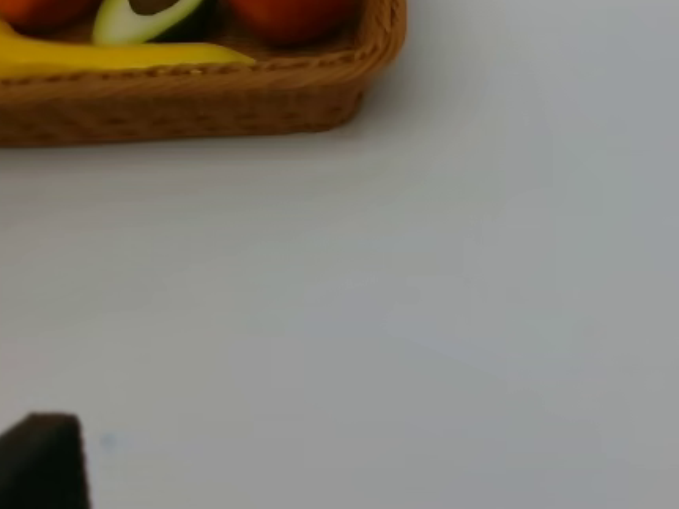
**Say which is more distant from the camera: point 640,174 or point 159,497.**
It's point 640,174.

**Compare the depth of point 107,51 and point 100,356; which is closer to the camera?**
I'd say point 100,356.

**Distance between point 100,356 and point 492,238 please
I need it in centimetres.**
Roughly 19.8 centimetres in a straight line.

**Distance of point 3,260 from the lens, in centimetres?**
Roughly 50.2 centimetres.

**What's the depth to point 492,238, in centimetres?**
Looks like 47.9 centimetres.

